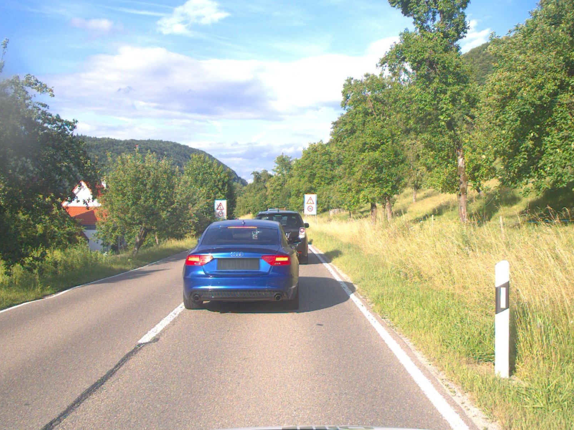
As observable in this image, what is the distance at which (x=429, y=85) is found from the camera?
1856cm

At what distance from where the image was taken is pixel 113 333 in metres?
7.46

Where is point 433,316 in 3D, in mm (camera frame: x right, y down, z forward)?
(1929, 1276, 7589)

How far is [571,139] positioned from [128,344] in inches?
466

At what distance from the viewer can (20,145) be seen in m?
16.7

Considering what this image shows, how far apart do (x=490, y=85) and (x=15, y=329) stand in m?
13.1

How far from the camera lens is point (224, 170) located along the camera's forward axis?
2723 inches

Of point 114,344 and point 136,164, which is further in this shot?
point 136,164

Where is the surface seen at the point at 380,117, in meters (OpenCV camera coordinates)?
(5.29, -5.24, 32.63)

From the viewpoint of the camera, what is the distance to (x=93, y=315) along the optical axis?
29.4ft

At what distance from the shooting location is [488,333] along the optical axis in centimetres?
635

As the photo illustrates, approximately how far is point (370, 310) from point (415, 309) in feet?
3.52

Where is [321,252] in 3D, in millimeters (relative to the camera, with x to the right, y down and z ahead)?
(1389, 1446, 23277)

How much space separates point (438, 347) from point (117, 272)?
12.2 metres

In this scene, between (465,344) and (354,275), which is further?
(354,275)

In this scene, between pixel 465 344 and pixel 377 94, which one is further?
pixel 377 94

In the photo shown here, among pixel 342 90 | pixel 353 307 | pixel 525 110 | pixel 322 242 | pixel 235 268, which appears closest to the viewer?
pixel 235 268

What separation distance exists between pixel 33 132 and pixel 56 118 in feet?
8.43

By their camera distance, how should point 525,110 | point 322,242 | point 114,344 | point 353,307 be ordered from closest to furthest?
point 114,344, point 353,307, point 525,110, point 322,242

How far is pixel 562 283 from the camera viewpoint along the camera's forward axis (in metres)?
6.80

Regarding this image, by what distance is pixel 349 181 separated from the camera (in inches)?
1485

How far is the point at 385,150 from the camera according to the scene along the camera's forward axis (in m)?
31.1

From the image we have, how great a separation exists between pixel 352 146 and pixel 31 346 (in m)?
28.3
